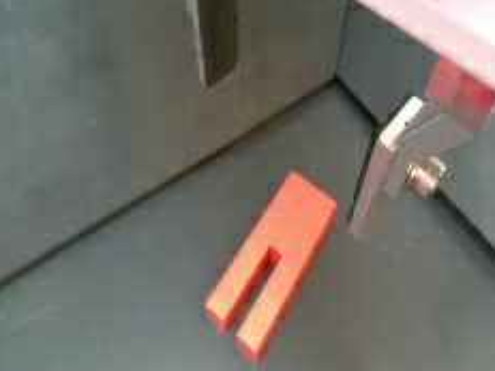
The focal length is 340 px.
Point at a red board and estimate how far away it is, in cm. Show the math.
Location: (294, 226)
Endpoints: (243, 248), (299, 280)
Size in the image = √((299 - 243)² + (280 - 248)²) = 64 px
Actual size ≈ 4.0 cm
Depth = focal length × actual size / size in the image = 340 × 4.0 / 64 = 21.2 cm
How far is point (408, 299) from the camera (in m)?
0.23
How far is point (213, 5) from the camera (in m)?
0.12
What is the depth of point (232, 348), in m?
0.21
